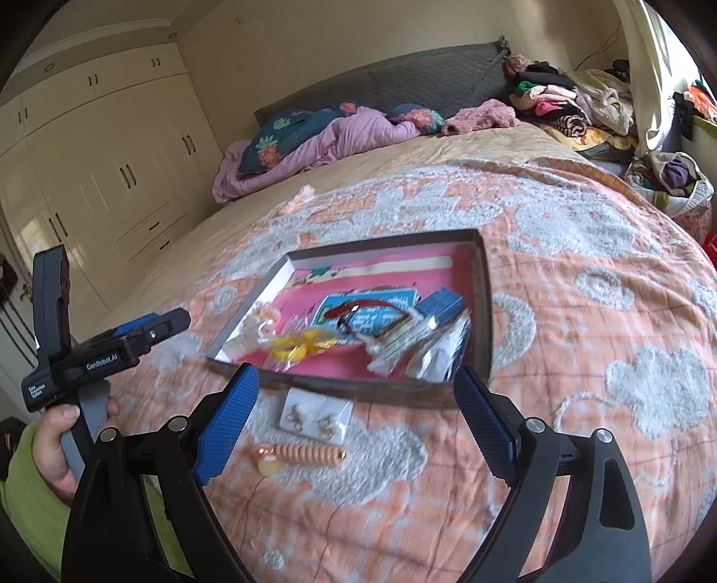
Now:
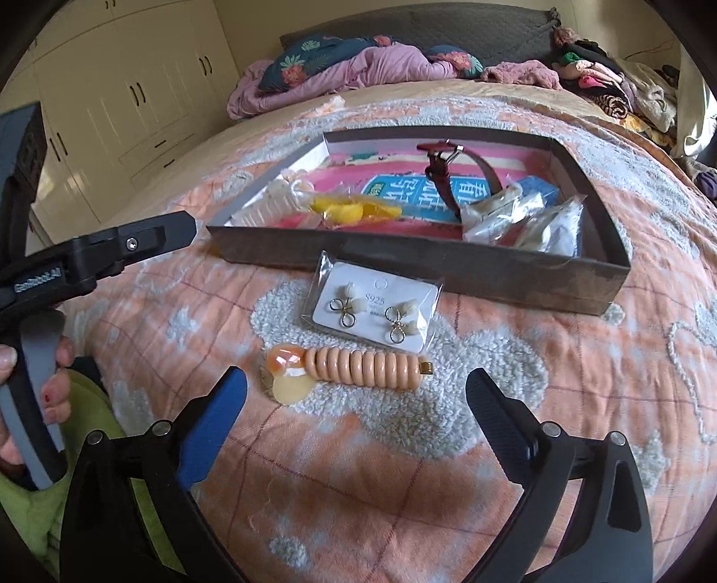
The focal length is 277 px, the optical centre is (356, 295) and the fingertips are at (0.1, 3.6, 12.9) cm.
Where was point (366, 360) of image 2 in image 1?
[308, 451]
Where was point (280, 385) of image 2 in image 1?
[263, 465]
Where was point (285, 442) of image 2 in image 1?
[267, 497]
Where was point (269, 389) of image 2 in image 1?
[257, 466]
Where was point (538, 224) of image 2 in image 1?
[423, 348]
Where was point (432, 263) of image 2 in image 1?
[345, 389]
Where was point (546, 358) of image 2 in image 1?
[428, 444]
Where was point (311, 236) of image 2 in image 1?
[272, 374]
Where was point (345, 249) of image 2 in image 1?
[295, 380]
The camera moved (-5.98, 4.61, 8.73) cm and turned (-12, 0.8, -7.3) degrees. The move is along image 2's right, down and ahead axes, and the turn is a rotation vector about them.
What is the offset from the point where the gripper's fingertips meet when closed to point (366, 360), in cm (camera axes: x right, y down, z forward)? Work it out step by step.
In image 1: (308, 451)
Lens distortion: too large to triangulate
Depth by eye ≈ 13.1 cm
Right of the camera = (x − centre x) × depth / focal length = (366 − 356) × 13.1 / 277 = 0.5 cm
Down from the camera = (y − centre y) × depth / focal length = (360 − 295) × 13.1 / 277 = 3.1 cm
Offset = (right, down, depth) − fingertips = (0.5, 3.1, 13.1) − (0.1, 3.6, 12.9) = (0.4, -0.5, 0.2) cm
Would closing now pinch that exact spot? yes
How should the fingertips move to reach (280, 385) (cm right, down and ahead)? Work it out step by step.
In image 1: (263, 465)
Lens distortion: too large to triangulate
Depth by eye ≈ 12.9 cm
Right of the camera ≈ -3.8 cm
Down from the camera ≈ 4.5 cm
Offset = (right, down, depth) − fingertips = (-3.8, 4.5, 12.9) − (0.1, 3.6, 12.9) = (-3.9, 0.9, 0.0) cm
Would closing now pinch that exact spot? maybe
